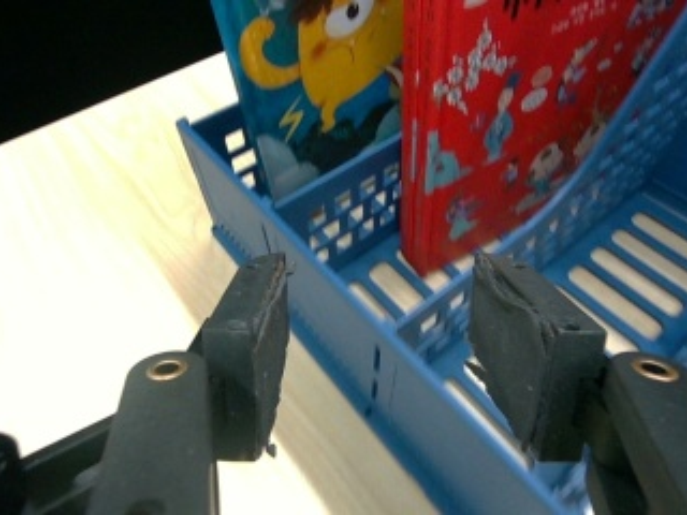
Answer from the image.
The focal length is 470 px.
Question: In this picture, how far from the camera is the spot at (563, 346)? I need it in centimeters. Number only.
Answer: 7.0

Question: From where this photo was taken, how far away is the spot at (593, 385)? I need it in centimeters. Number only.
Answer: 7.1

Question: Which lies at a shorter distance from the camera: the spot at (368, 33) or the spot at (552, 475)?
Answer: spot at (552, 475)

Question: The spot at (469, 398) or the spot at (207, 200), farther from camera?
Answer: spot at (207, 200)

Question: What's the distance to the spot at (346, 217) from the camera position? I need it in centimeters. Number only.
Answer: 26.3

